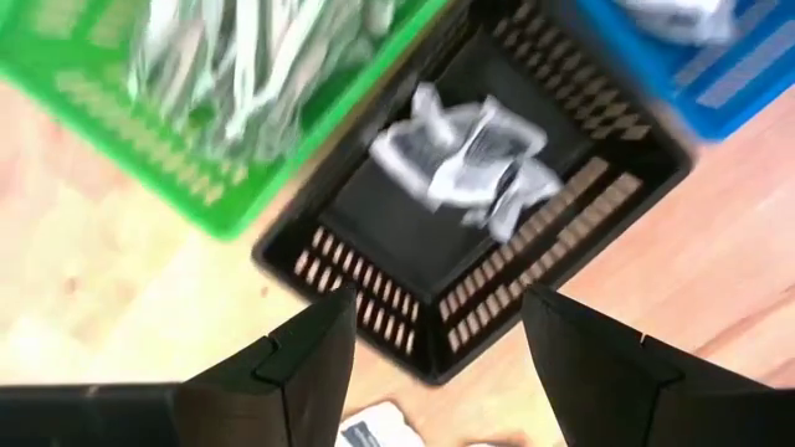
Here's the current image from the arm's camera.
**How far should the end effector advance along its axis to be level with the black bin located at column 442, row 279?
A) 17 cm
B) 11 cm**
B) 11 cm

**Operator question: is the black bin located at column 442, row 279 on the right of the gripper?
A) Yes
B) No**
A) Yes

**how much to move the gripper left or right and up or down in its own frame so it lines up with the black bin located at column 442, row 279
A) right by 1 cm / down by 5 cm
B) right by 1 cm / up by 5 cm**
A) right by 1 cm / down by 5 cm

